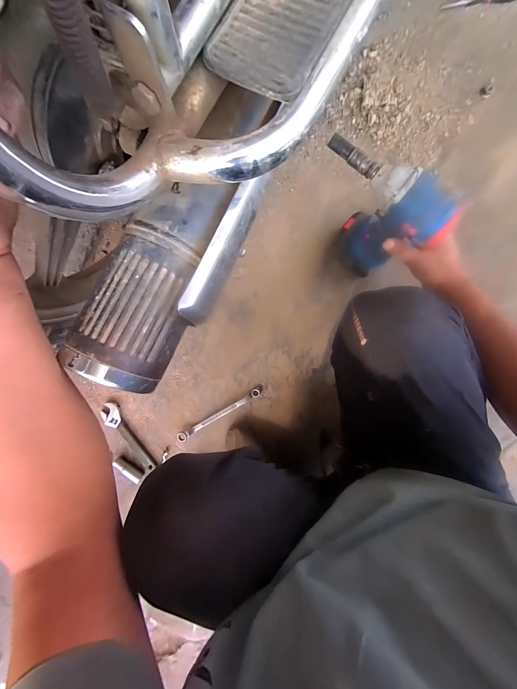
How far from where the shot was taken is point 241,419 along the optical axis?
25.24 inches

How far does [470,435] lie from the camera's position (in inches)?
12.98

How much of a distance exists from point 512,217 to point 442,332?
1.842 feet

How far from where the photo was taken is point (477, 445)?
13.18 inches

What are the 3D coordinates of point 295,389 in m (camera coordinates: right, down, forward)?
(0.090, 0.108, 0.646)

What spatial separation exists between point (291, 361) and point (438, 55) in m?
0.771

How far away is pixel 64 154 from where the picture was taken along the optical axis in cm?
25.9

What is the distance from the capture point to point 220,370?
0.646 metres

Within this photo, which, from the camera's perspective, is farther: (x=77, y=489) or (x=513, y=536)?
(x=77, y=489)

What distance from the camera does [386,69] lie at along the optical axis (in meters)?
0.593

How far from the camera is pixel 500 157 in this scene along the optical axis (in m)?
0.620

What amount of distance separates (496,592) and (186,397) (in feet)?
1.891

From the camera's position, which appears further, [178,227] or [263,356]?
[263,356]

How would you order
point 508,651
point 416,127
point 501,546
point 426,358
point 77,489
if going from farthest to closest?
point 416,127 > point 426,358 > point 77,489 > point 501,546 > point 508,651

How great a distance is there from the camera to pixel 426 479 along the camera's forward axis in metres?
0.317

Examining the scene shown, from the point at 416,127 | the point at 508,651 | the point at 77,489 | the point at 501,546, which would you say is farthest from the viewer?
the point at 416,127

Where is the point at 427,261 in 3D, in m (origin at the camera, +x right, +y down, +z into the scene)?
(0.262, -0.128, 0.413)

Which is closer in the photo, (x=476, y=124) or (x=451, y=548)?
(x=451, y=548)

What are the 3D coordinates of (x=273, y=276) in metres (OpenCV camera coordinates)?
(0.035, -0.157, 0.622)

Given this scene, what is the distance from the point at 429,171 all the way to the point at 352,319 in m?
0.502

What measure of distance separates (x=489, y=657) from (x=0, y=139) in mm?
350

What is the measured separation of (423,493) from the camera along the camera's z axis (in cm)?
27.1

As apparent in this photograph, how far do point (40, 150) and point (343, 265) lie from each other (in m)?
0.542
